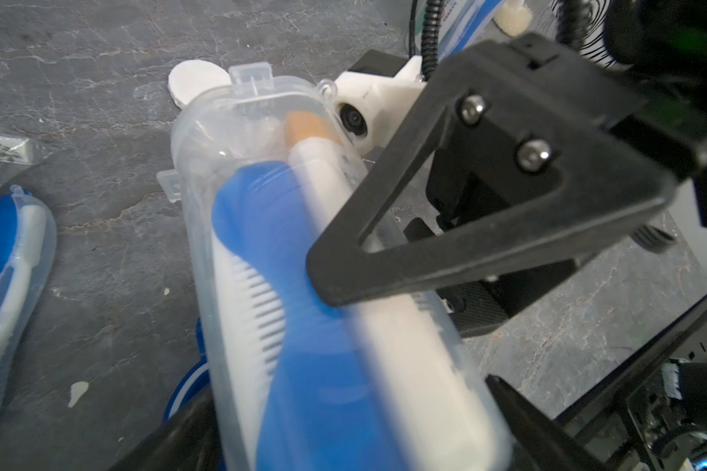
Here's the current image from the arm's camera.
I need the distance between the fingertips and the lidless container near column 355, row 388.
0.040 m
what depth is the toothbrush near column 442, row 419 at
0.058 m
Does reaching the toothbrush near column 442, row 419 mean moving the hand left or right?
Right
